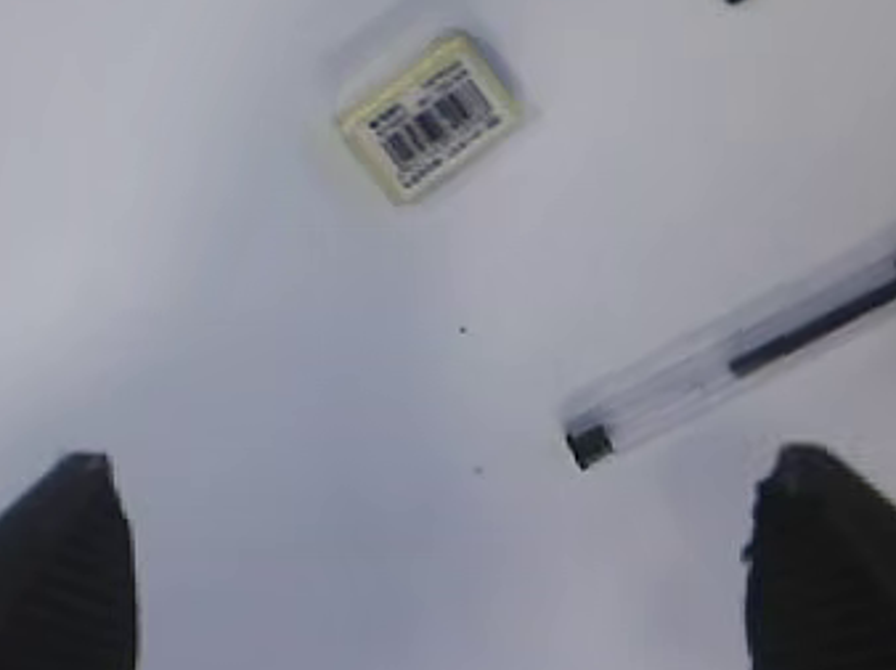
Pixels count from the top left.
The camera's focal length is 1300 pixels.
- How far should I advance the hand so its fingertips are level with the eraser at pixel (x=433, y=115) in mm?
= 141
